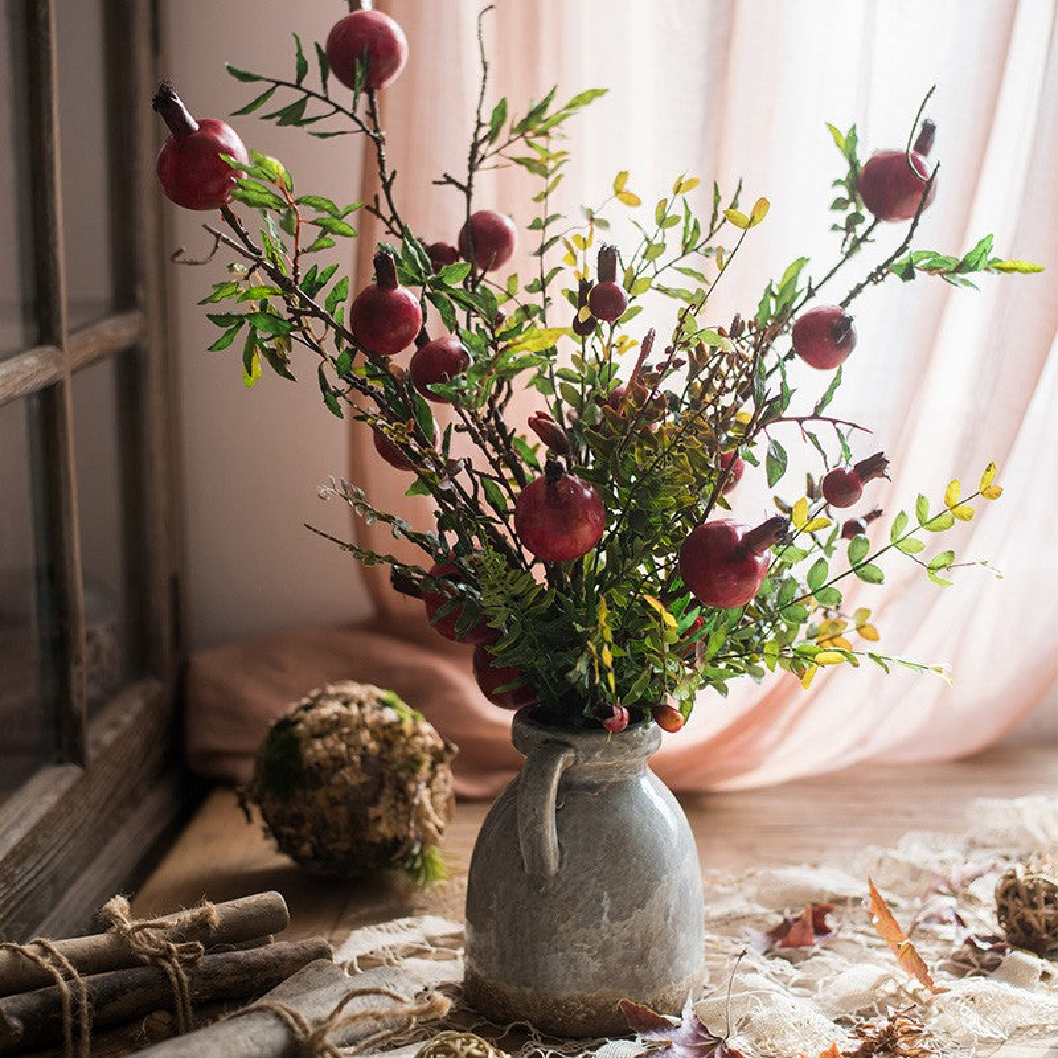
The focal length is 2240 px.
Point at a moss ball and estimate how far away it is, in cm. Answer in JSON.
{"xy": [355, 784], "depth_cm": 181.3}
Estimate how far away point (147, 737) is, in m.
2.054
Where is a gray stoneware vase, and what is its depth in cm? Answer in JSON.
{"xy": [583, 888], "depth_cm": 150.7}
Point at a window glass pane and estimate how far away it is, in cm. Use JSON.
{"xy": [102, 525], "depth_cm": 197.3}
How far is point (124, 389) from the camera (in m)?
2.046
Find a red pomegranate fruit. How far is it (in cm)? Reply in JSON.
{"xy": [196, 155], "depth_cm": 133.3}
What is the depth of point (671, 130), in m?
2.010
